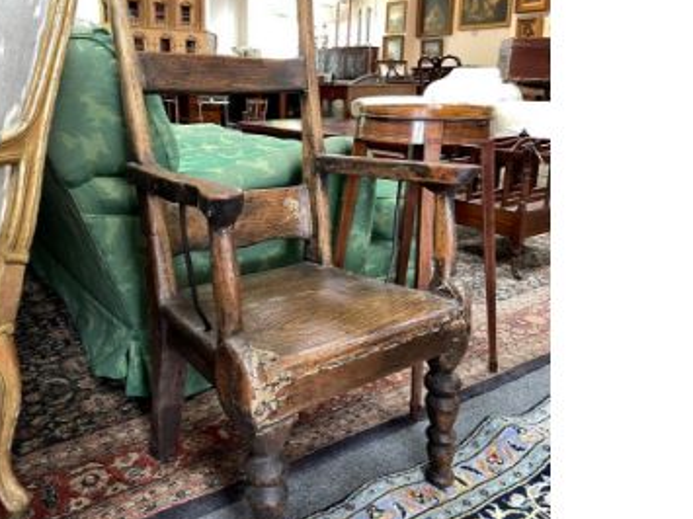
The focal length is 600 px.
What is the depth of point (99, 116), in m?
1.249
